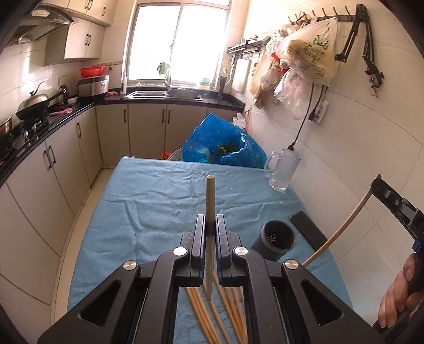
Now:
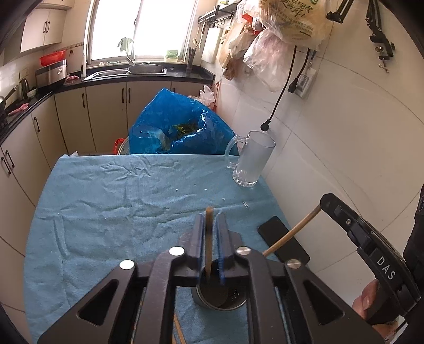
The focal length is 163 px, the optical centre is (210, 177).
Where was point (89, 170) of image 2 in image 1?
[156, 170]
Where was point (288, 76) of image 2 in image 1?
[308, 107]
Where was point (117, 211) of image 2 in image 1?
[187, 200]
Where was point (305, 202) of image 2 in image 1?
[323, 205]
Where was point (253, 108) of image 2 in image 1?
[280, 133]
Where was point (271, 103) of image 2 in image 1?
[295, 129]
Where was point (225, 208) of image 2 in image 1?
[266, 203]
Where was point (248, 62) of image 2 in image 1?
[278, 96]
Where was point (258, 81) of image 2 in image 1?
[285, 111]
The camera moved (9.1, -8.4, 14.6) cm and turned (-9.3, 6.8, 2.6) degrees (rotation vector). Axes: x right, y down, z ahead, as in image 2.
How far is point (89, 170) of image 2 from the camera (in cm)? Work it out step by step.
Match in image 1: (156, 170)
Lens distortion: too large to triangulate
Depth by eye ≈ 37.8 cm
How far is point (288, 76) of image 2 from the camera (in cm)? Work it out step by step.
Match in image 1: (308, 107)
Lens distortion: too large to triangulate
Depth by eye ≈ 45.9 cm
